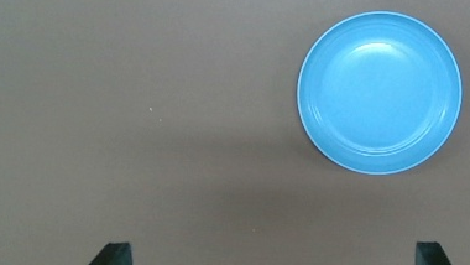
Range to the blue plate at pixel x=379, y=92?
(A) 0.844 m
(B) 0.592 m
(B) 0.592 m
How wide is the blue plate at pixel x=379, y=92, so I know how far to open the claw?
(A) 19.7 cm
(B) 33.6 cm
(A) 19.7 cm
